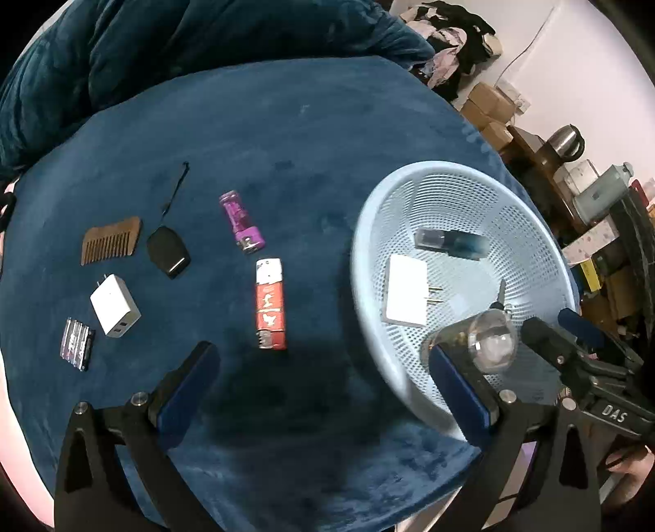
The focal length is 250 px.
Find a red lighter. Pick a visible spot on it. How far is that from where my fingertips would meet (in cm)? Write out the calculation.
Where the fingertips would meet: at (325, 338), depth ≈ 13.1 cm
Red lighter: at (269, 303), depth ≈ 21.0 cm
Forward = object depth − fingertip depth = 21.0 − 13.1 = 7.9 cm
Right of the fingertips ≈ -4.8 cm
Down from the fingertips ≈ -0.9 cm
Total distance = √(forward² + right² + down²) = √(7.9² + (-4.8)² + (-0.9)²) = 9.3 cm
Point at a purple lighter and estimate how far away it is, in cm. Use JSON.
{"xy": [242, 221], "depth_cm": 23.8}
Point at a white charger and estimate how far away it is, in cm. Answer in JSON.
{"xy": [115, 305], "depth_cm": 17.2}
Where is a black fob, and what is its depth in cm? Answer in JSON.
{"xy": [169, 252], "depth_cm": 21.5}
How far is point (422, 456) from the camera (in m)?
0.176
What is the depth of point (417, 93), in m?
0.450
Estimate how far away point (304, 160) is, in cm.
29.5
